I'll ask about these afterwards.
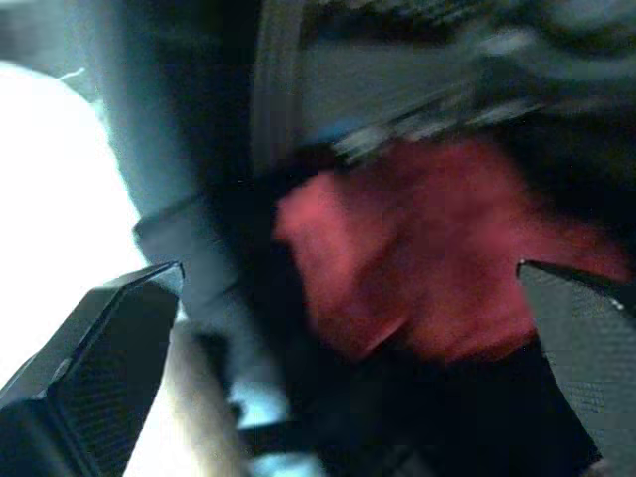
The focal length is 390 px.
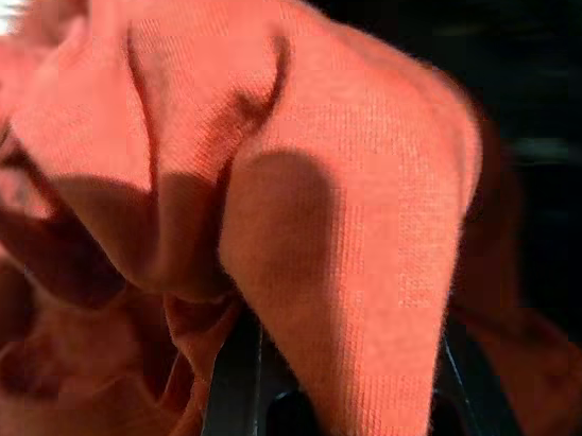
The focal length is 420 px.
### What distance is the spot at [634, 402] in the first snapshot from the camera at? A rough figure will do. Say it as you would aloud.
Sixty-two millimetres.

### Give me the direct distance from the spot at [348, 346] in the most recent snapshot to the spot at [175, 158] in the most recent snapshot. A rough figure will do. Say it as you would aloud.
Thirty-nine millimetres.

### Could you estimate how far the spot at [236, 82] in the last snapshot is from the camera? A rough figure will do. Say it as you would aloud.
Sixty-five millimetres.

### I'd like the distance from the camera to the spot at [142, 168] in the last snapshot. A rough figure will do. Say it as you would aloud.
Seventy-two millimetres.

